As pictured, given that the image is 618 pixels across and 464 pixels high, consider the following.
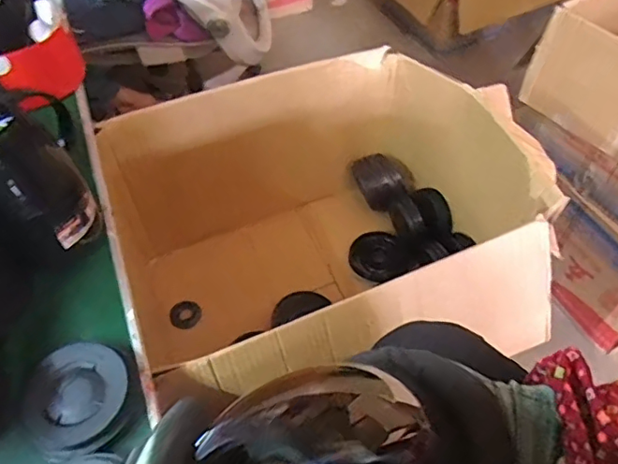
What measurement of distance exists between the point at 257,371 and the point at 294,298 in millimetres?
382

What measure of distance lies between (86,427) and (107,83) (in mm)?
1394

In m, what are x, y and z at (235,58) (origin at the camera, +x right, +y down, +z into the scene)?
(-0.205, -0.485, 1.504)

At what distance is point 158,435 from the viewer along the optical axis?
0.21m

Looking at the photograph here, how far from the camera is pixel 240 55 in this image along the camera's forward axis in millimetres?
1506

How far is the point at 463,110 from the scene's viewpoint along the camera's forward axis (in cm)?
95.8

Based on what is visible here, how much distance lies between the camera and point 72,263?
76.4 centimetres

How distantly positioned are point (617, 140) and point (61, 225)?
1031mm

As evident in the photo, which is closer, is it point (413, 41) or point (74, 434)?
point (74, 434)

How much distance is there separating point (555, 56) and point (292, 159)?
22.88 inches

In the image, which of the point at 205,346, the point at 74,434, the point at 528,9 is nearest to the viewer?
the point at 74,434

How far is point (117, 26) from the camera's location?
4.589 feet

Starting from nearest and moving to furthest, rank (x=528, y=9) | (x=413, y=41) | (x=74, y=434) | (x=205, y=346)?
(x=74, y=434)
(x=205, y=346)
(x=528, y=9)
(x=413, y=41)

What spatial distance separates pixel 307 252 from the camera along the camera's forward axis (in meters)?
1.15

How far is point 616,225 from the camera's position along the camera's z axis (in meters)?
1.18

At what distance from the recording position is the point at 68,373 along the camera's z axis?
571mm

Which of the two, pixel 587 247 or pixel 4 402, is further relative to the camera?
pixel 587 247

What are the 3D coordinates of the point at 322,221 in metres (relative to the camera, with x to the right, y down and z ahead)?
(0.030, -0.024, 1.206)

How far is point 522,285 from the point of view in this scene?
0.79 meters

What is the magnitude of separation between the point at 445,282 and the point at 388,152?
0.50 m

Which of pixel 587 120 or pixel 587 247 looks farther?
pixel 587 247

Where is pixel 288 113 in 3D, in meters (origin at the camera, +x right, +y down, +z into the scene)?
(-0.042, -0.249, 1.134)

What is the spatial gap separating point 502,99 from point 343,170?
1.203 feet
